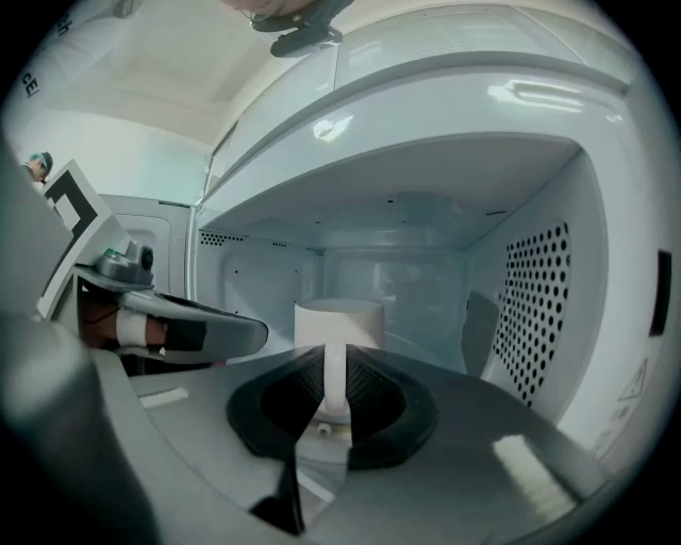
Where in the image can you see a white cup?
(337, 320)

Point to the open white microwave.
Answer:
[427, 245]

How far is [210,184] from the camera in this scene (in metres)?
1.944

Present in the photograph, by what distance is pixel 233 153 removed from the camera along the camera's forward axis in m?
1.187

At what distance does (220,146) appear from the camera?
170.8 cm
